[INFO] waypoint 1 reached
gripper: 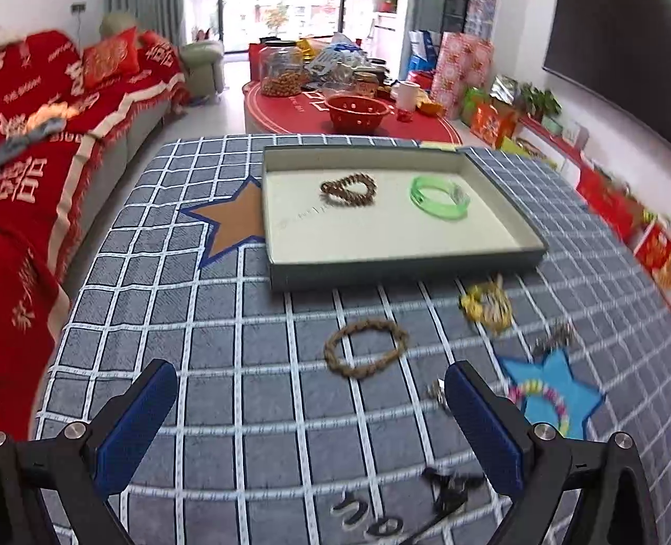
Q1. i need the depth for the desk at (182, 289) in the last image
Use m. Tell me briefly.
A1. It's about 0.251 m away.

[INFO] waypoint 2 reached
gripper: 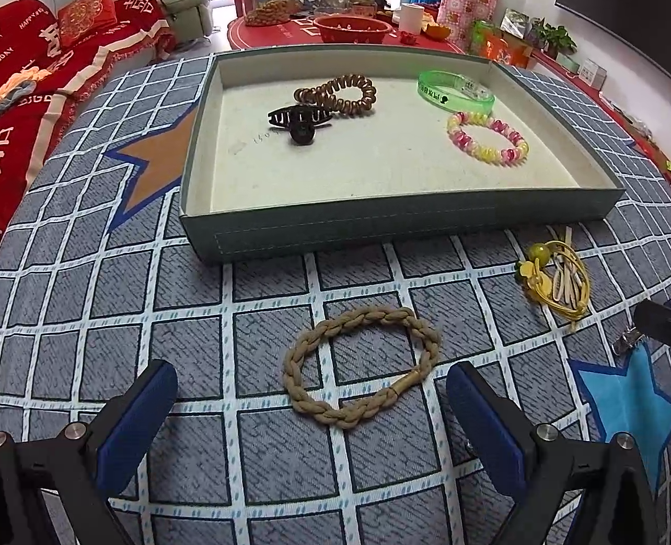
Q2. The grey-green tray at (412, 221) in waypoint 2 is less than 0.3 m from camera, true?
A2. yes

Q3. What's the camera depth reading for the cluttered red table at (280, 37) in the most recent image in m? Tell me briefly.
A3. Its depth is about 0.694 m.

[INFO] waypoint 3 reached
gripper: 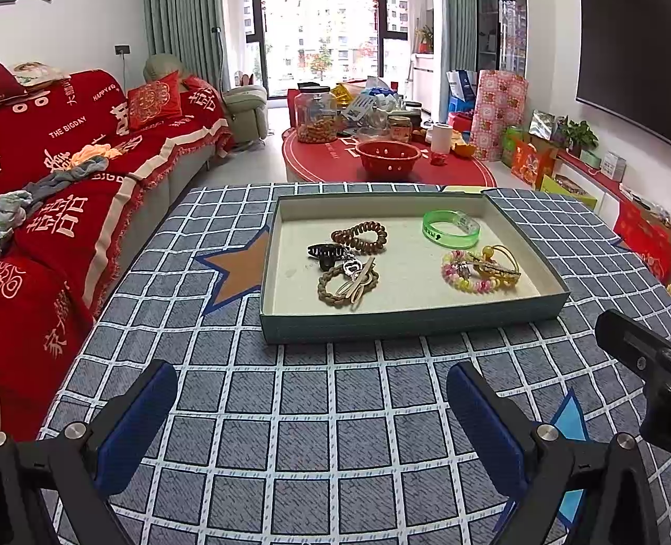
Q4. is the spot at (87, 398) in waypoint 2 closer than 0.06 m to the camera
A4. no

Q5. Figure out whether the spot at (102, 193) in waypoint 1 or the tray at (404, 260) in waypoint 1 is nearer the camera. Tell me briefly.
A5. The tray at (404, 260) in waypoint 1, by the look of it.

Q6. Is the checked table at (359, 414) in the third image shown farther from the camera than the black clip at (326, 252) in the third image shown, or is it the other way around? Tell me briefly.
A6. That's the black clip.

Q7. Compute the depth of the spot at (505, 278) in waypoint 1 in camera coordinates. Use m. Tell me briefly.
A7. Close to 0.298 m.

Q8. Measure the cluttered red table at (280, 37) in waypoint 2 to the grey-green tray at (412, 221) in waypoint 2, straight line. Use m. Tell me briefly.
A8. It's about 0.840 m.

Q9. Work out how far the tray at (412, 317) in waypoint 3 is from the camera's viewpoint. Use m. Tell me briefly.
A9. Around 0.243 m.

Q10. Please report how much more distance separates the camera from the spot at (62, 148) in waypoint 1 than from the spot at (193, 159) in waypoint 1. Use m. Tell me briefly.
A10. The spot at (62, 148) in waypoint 1 is 0.266 m farther back.

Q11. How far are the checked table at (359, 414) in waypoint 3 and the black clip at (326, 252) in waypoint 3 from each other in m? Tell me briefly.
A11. Approximately 0.169 m.

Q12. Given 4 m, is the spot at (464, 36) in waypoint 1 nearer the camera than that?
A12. yes

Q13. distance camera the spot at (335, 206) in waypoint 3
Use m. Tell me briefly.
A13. 0.405 m, roughly.

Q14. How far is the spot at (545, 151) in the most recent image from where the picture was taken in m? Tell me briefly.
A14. It's about 1.825 m away.

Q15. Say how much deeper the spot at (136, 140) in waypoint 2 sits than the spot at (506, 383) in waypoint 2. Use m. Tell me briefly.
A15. Close to 0.086 m.

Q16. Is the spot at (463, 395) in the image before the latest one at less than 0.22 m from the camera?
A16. yes

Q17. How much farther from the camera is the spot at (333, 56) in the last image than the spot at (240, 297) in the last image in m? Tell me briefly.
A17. My estimate is 3.516 m.

